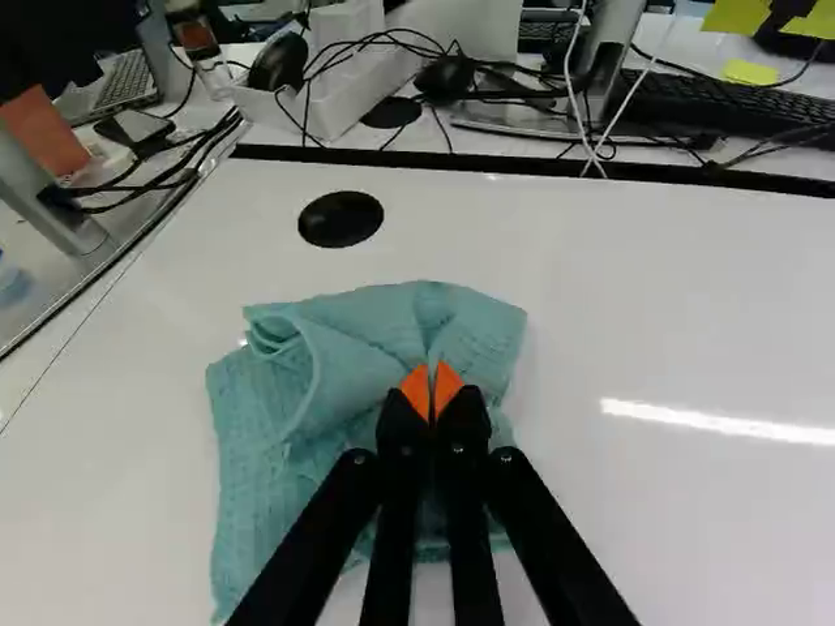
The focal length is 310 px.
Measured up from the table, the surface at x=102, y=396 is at 0mm.
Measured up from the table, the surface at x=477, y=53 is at 32mm.
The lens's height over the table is 207mm.
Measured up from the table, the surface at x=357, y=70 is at 49mm.
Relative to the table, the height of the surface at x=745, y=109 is 40mm.
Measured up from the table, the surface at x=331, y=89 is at 46mm.
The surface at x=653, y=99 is 40mm above the table.
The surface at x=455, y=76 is 31mm above the table.
